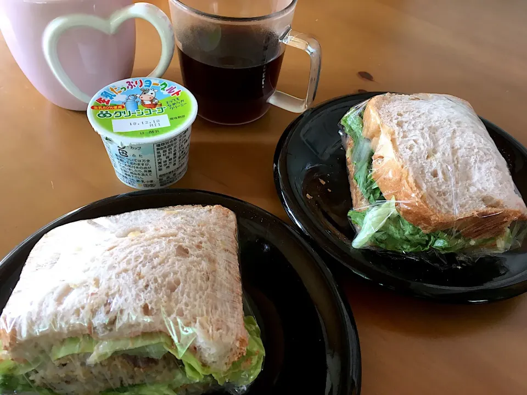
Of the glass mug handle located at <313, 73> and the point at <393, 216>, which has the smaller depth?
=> point at <393, 216>
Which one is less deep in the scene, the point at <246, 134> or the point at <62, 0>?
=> point at <62, 0>
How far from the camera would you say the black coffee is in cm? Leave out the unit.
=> 41.5
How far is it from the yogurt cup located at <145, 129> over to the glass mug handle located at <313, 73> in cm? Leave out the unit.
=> 13.9
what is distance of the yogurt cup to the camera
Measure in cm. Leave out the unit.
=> 36.9
